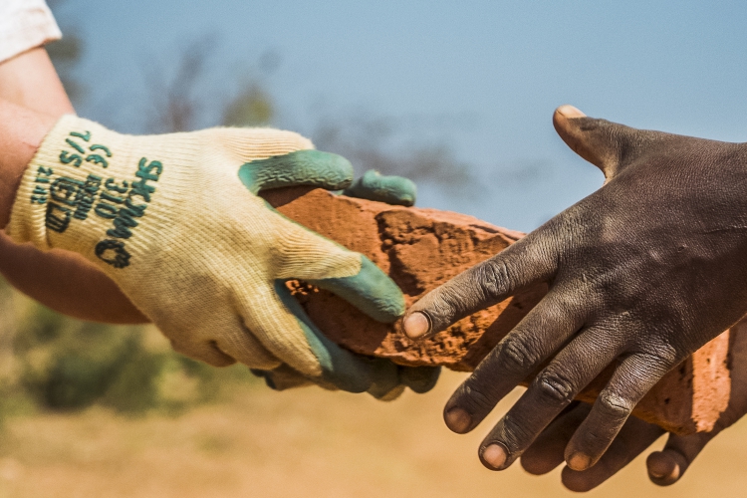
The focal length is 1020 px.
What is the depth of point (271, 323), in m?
0.442
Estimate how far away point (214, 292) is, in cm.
43.8
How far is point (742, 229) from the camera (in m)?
0.359
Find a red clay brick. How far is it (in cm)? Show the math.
Location: (467, 340)
Opposite edges: (263, 192), (723, 406)
Apparent size = √((723 - 263)² + (406 - 192)²) = 507 px
True size ≈ 23.2 cm
Depth = focal length × true size / apparent size = 1020 × 23.2 / 507 = 46.7 cm
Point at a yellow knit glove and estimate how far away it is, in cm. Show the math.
Location: (207, 241)
Opposite edges: (40, 152), (416, 386)
Apparent size = √((416 - 40)² + (386 - 152)²) = 443 px
True size ≈ 19.0 cm
Depth = focal length × true size / apparent size = 1020 × 19.0 / 443 = 43.7 cm
